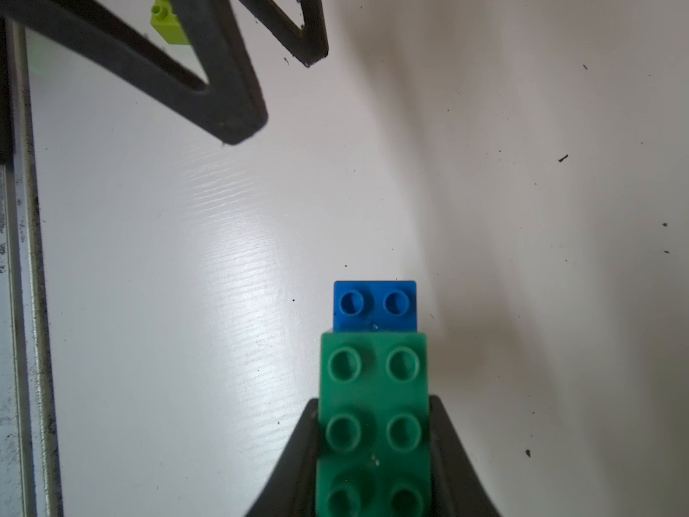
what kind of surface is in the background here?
it's a smooth, slightly shiny white surface with some dark specks on it.

Is the separation between the dark green brick seen at 373,430 and the camera under 1.5 in?
No.

Verify: the point at 197,222 has smaller depth from the camera than the point at 477,291.
No.

Give the depth of the blue brick seen at 374,304 relative to the camera. (Unit: inches)
3.7

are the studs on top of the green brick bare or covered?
the ones in view are bare, with nothing stacked on them.

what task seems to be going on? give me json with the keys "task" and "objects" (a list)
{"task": "handling toy bricks with a gripper, maybe to stack them", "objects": ["green brick", "blue brick"]}

I'd like the distance from the camera to the point at 32,440. (Unit: inches)
8.9

